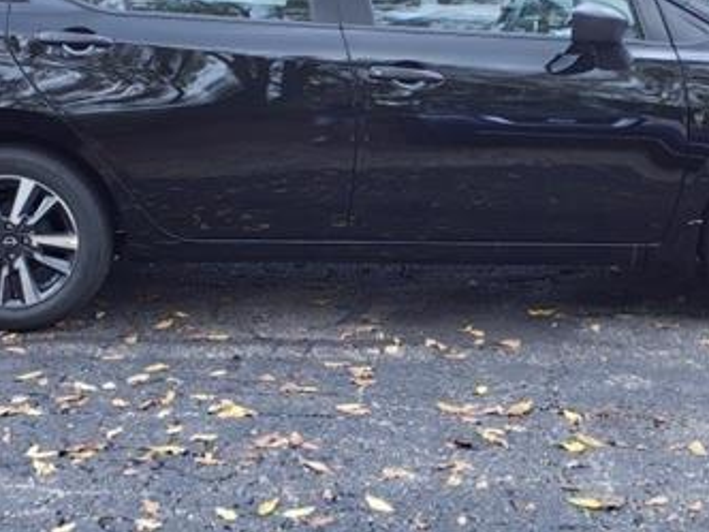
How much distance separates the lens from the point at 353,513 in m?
3.41

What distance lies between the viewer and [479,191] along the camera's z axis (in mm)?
4764

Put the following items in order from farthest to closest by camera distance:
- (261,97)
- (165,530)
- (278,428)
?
(261,97), (278,428), (165,530)

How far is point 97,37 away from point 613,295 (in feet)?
7.96

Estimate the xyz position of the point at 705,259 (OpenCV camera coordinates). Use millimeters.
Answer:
(1391, -26, 4893)

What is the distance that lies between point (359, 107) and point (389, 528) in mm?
1890

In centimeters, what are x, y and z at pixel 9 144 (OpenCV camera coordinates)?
(-135, -48, 485)

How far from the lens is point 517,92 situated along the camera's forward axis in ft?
15.3

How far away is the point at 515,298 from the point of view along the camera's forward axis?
537 cm

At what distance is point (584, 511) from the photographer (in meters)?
3.39

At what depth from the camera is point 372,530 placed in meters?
3.31

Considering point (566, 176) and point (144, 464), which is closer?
point (144, 464)

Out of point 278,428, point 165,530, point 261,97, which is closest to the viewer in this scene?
point 165,530

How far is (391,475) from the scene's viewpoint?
3639 millimetres

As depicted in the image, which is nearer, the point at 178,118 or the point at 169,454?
the point at 169,454

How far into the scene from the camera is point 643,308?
520 cm

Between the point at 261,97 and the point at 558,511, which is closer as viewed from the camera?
the point at 558,511

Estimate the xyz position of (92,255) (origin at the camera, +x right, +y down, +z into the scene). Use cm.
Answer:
(-103, -4, 488)

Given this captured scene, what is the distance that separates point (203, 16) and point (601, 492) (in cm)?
241

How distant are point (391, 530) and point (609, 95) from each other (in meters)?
2.11

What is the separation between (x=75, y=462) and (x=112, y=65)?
1.67 metres

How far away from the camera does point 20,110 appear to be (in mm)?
4740

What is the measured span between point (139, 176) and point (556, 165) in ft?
5.28
